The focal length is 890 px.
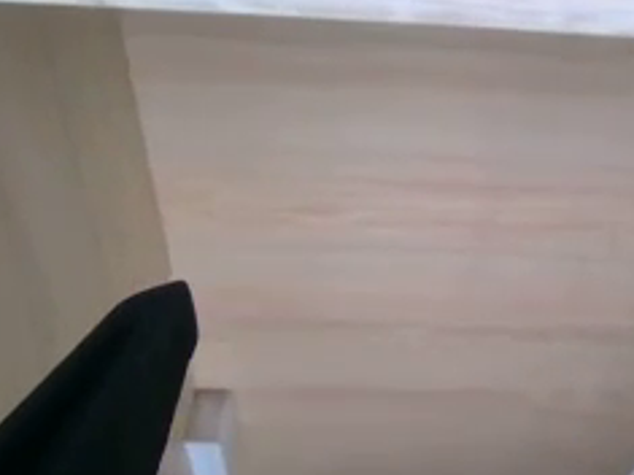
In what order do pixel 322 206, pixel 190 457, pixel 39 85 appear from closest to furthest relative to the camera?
pixel 39 85
pixel 322 206
pixel 190 457

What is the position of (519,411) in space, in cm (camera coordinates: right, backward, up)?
(24.0, -103.5, -21.0)

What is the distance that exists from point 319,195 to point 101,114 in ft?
0.706

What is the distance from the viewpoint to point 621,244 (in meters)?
0.860

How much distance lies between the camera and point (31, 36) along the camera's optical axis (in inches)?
23.79

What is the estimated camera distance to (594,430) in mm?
1046

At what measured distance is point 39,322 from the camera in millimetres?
617

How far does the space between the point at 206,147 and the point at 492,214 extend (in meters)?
0.269

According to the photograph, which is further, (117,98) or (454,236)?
(454,236)

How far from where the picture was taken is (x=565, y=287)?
2.961 ft

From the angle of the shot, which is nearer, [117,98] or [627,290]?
[117,98]

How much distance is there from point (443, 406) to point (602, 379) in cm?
19.1

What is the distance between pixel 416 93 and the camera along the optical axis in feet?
2.536

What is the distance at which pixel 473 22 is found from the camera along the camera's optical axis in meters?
0.248

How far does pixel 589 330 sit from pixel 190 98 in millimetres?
477

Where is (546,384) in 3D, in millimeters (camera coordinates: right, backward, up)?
(264, -999, -172)

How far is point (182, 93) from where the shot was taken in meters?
0.788

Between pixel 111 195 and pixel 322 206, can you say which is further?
pixel 322 206

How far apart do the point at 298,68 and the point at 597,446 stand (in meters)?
0.617

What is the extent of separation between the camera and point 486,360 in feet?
3.213

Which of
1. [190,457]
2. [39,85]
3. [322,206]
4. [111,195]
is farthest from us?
[190,457]

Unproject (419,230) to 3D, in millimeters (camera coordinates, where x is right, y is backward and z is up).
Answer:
(99, -867, 5)

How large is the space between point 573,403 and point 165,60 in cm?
59.3
